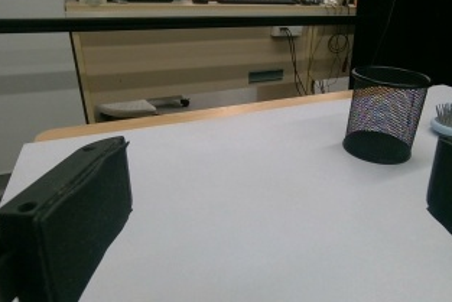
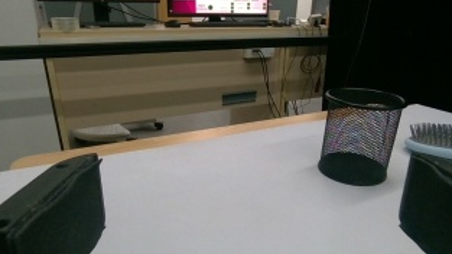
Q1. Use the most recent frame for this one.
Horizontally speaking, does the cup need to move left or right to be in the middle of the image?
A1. left

